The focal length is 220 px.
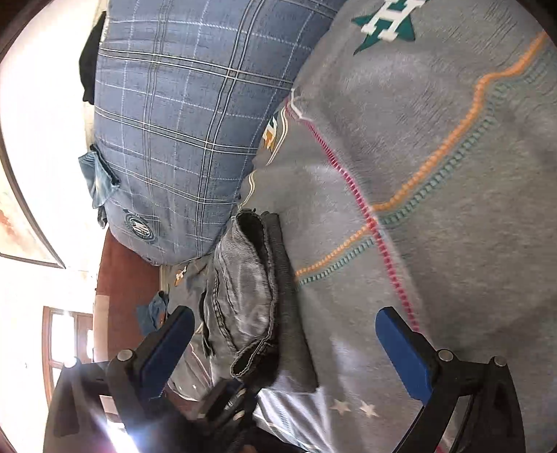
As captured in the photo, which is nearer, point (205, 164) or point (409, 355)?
point (409, 355)

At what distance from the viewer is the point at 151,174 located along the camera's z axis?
0.422m

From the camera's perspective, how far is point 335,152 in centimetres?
17.0

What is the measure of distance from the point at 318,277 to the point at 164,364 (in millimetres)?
134

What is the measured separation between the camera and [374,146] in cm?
13.4

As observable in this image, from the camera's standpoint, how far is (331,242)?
0.165m

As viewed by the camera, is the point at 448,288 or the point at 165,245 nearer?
the point at 448,288

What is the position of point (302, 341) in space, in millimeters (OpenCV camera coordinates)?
(20, 97, 173)

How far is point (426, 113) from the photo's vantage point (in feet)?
0.310

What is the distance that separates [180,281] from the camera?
72.1 centimetres

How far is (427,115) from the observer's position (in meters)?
0.094

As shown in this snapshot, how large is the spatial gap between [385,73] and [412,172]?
0.083 meters

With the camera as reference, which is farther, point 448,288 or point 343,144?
point 343,144

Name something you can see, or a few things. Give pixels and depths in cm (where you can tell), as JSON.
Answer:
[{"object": "grey patterned bedspread", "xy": [443, 149], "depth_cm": 8.6}, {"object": "big blue plaid pillow", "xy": [177, 113], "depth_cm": 31.3}, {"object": "grey washed-denim pants", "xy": [243, 295]}]

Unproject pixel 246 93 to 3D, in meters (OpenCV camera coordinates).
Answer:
(-0.048, -0.202, 0.296)

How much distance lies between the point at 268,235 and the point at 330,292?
8.8 centimetres

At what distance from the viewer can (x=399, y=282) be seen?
10.6 centimetres

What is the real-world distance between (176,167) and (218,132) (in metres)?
0.122
